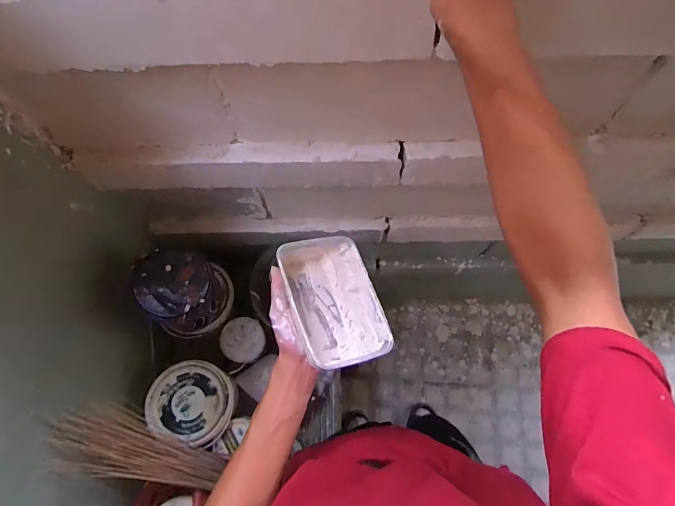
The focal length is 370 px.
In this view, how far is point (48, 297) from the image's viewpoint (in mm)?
553

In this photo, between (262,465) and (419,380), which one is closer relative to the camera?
(262,465)

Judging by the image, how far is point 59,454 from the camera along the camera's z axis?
1.975 feet

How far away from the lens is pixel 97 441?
0.64m

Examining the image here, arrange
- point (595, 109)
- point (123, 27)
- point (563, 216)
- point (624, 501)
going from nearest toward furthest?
point (624, 501), point (563, 216), point (123, 27), point (595, 109)

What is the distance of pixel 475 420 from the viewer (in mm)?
1429

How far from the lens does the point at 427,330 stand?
5.128 feet

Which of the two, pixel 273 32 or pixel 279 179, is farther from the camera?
pixel 279 179

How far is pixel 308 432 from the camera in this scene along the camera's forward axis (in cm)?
92.7

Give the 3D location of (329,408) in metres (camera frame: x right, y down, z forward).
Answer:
(-0.022, 0.412, 0.969)

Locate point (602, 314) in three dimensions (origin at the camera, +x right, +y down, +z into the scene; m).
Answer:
(0.194, 0.046, 0.269)

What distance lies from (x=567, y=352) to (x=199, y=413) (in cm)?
75.4

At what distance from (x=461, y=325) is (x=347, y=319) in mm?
1256

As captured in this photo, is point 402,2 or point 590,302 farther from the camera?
point 402,2

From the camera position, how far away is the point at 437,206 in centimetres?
86.6

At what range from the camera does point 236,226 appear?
90.3 cm

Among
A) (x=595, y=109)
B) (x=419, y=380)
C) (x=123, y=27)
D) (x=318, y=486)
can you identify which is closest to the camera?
(x=318, y=486)

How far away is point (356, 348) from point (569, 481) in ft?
0.91

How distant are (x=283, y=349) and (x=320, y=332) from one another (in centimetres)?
5.2

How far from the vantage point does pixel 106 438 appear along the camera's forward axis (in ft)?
2.15

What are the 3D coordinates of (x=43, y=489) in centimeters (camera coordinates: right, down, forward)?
(-46.3, 37.4, 57.9)

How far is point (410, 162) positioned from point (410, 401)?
43.86 inches

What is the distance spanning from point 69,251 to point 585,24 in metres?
0.87
